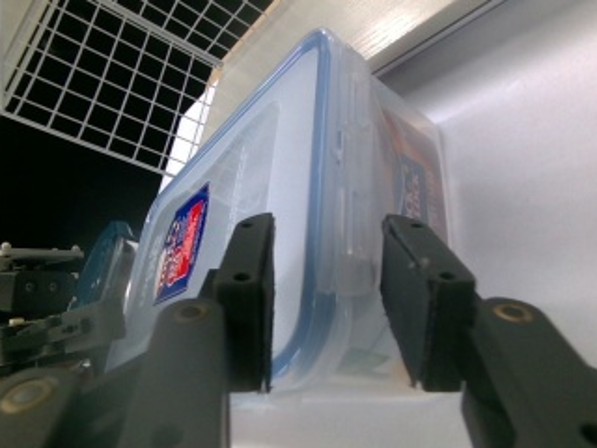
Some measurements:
**What's the distance to the spot at (446, 411) from the camera position?**
4.9 in.

**What distance is the spot at (402, 23) from the camera at?**
7.9 in.

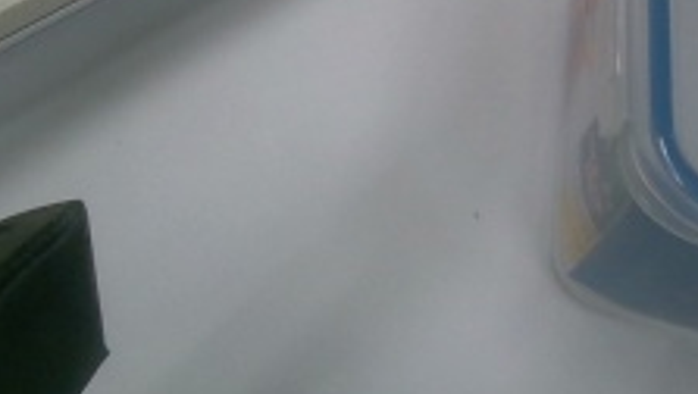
**What's the distance to the spot at (467, 32) from the camera position?**
9.2 in.

**What distance is the spot at (564, 292) from the camera at?**
7.6 in.

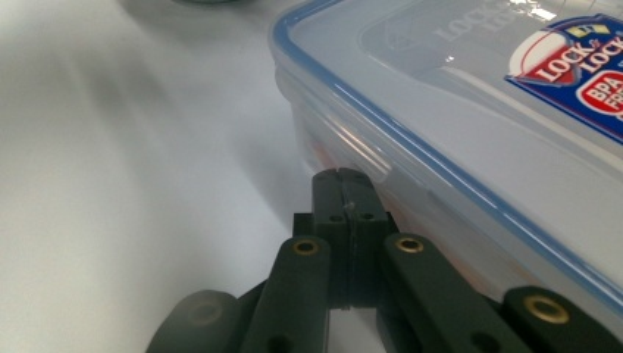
**What's the distance to the spot at (365, 175) from the camera position?**
3.9 in.

**What distance is the spot at (224, 234) from the camera at?**
5.5 in.

